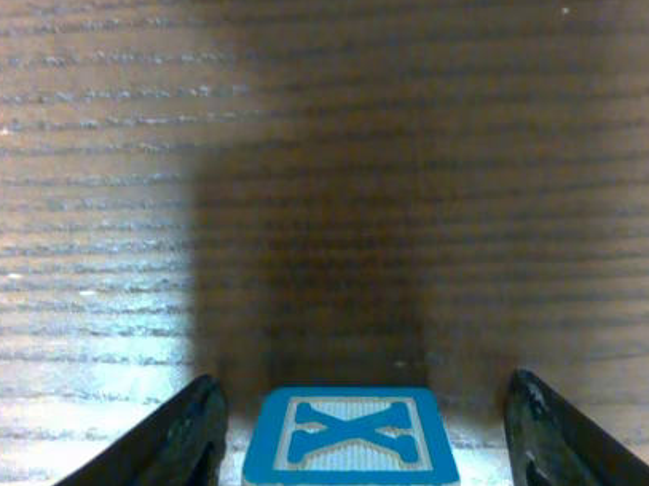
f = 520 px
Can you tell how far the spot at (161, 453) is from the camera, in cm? 6.9 centimeters
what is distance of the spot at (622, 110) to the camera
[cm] 8.7 centimeters
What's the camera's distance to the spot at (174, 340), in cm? 9.9 centimeters
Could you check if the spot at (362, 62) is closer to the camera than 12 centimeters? yes
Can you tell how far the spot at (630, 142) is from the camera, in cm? 8.8 centimeters
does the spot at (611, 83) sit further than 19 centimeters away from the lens no
